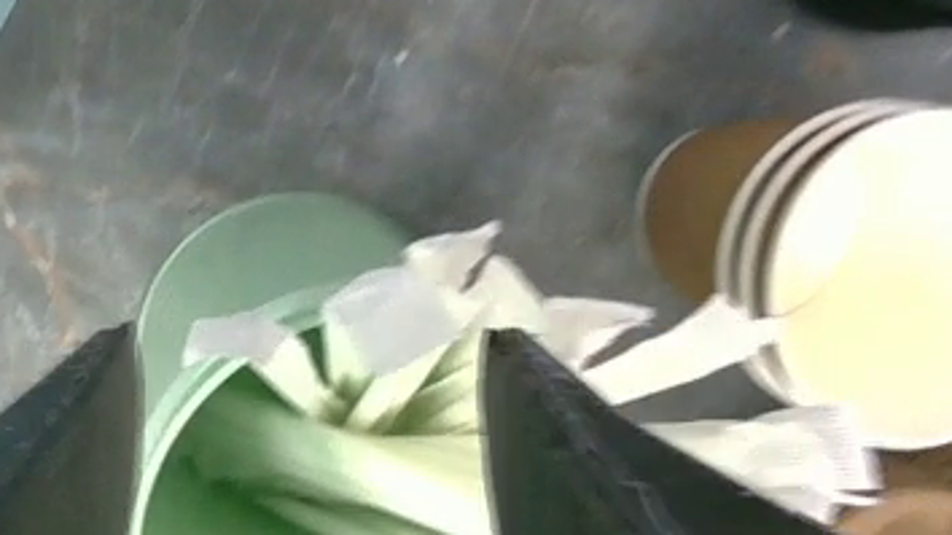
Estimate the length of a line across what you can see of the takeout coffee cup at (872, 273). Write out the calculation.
Actual size ≈ 8.9 cm
Endpoints: (843, 108), (903, 446)
Apparent size = √((903 − 843)² + (446 − 108)²) = 343 px
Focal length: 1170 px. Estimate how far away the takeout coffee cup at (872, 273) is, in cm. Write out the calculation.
Distance = focal length × actual size ÷ apparent size = 1170 × 8.9 ÷ 343 = 30.4 cm
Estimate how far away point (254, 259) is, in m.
0.375
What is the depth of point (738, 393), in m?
0.415
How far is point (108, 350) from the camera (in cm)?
13.2
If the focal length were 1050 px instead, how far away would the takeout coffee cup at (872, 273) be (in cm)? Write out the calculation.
Distance = focal length × actual size ÷ apparent size = 1050 × 8.9 ÷ 343 = 27.2 cm
